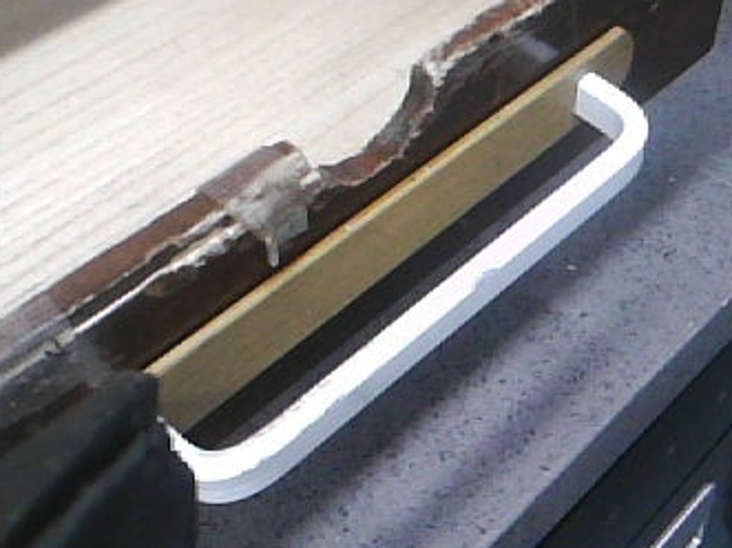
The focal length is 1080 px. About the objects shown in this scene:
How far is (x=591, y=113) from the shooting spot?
30.4cm

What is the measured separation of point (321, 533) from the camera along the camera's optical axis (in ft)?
1.280

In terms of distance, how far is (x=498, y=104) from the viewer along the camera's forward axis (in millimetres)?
285

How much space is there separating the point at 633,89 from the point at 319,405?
6.25 inches

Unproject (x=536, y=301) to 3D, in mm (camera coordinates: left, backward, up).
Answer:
(-70, -443, -12)

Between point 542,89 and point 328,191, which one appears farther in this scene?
point 542,89

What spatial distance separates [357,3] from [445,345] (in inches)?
5.48

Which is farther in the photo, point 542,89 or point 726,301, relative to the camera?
point 726,301

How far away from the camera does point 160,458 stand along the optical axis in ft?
0.341

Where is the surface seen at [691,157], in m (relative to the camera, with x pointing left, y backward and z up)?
(-0.149, -0.484, 0.053)

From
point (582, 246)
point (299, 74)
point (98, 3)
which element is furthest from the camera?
point (582, 246)

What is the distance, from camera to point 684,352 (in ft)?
1.392

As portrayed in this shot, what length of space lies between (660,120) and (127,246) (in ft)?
1.100

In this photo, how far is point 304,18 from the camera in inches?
15.13

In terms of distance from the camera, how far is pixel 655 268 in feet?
1.463

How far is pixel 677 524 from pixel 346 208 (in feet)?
1.293

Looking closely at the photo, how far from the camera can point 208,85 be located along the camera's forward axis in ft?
1.197

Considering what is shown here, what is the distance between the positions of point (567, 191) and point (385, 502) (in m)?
0.160

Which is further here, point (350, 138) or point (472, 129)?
point (350, 138)

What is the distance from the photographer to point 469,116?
0.279 meters

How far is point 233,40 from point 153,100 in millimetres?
38

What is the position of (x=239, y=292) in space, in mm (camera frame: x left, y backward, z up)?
(29, -252, -4)

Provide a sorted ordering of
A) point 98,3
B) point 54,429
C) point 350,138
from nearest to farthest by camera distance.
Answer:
point 54,429 < point 350,138 < point 98,3
